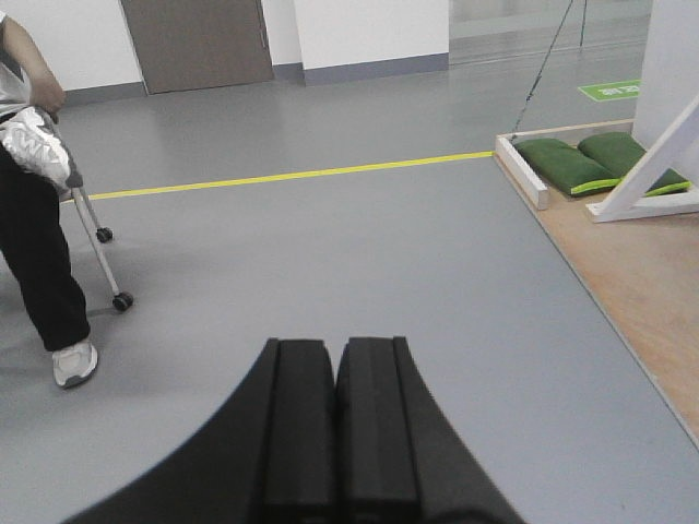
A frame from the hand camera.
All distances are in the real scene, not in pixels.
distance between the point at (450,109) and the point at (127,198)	5.6 feet
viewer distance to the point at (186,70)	12.7 feet
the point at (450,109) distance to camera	9.6 feet
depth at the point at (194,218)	7.2 feet
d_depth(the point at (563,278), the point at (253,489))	4.8 feet
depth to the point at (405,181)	7.3 feet
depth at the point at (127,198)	8.0 feet
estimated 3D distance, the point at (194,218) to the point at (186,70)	6.8 feet
